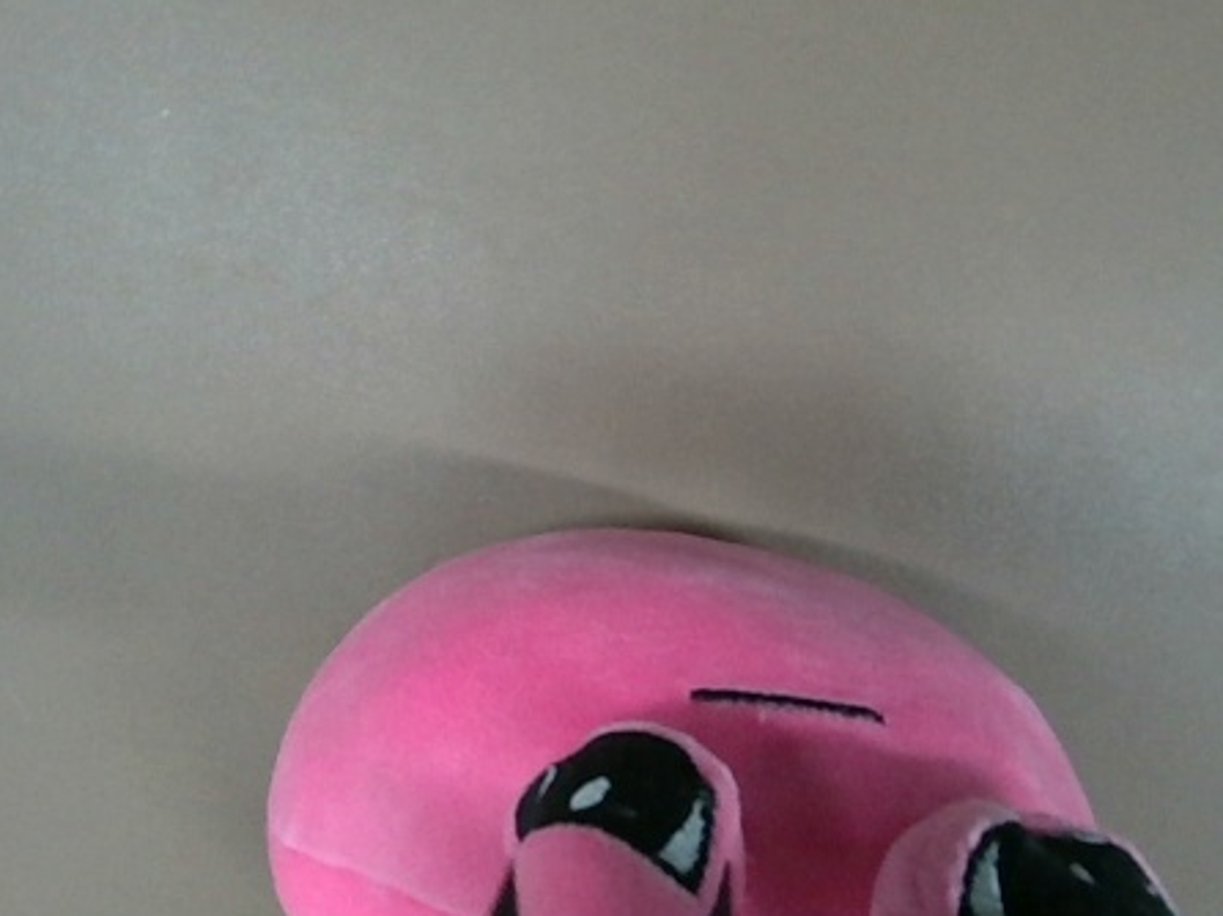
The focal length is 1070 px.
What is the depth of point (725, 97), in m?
0.28
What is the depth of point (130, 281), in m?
0.27
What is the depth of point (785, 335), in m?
0.29
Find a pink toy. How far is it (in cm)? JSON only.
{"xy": [829, 752], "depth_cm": 18.8}
